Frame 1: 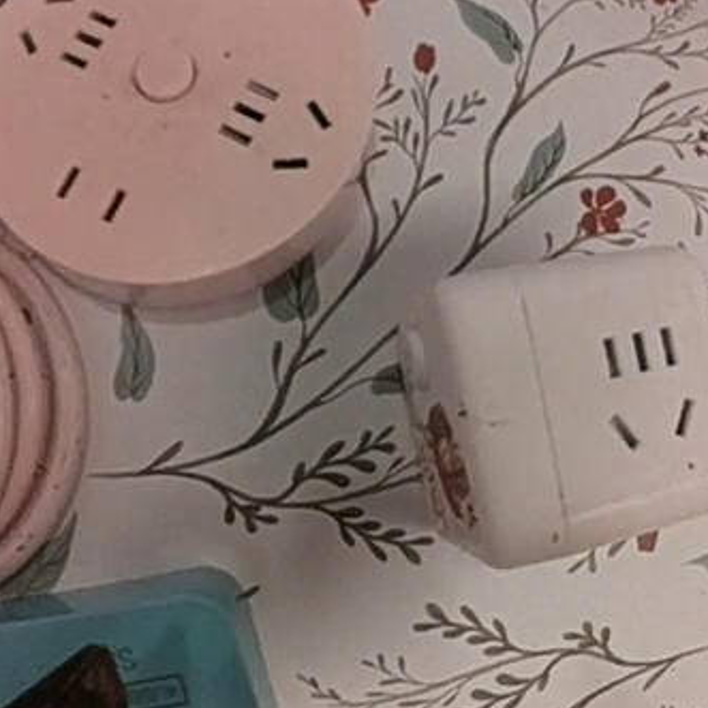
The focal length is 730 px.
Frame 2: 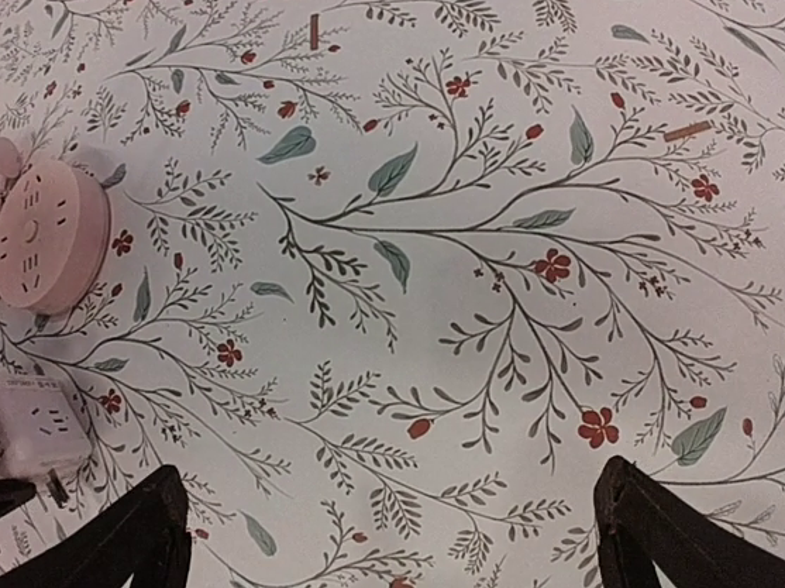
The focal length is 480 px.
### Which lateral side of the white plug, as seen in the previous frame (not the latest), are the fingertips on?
left

